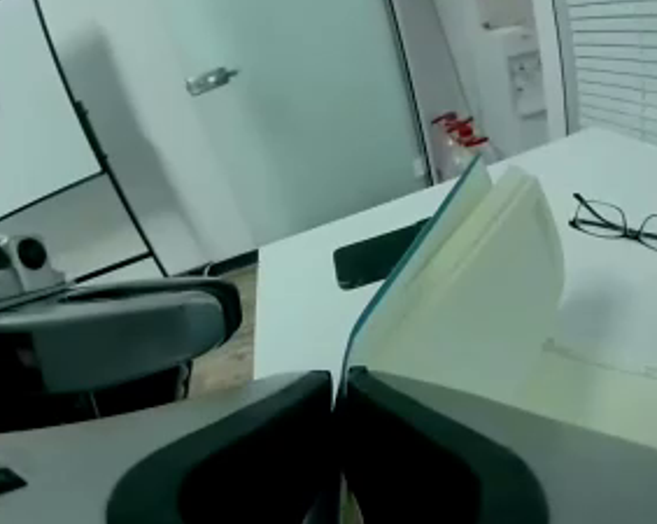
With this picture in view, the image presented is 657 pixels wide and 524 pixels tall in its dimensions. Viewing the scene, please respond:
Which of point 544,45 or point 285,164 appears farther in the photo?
point 285,164

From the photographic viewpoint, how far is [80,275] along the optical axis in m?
1.74

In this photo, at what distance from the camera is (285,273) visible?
43.6 centimetres

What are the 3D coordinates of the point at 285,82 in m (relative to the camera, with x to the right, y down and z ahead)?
(-0.181, -0.718, 1.290)

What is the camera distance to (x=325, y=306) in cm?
36.6

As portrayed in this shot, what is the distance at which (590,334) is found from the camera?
23.0 centimetres

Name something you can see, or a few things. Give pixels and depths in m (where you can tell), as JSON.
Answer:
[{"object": "cover", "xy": [413, 264]}, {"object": "flat page", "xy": [630, 399], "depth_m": 0.183}]

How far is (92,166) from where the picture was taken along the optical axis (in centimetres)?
131.1

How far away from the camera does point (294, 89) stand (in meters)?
1.31

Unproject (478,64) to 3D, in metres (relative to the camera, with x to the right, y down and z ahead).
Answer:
(0.782, -0.997, 1.528)

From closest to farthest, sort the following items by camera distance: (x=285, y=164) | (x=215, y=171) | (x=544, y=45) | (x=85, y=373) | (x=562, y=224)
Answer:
(x=85, y=373) < (x=562, y=224) < (x=544, y=45) < (x=285, y=164) < (x=215, y=171)

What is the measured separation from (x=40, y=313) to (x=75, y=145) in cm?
156.4

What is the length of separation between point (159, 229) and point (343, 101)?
46.73 inches

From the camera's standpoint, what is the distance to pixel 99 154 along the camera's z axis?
1.29 metres

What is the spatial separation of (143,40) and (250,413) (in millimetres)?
1795

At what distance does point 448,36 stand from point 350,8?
614 millimetres

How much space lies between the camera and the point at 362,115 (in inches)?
55.38

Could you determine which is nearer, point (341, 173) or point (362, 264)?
point (362, 264)
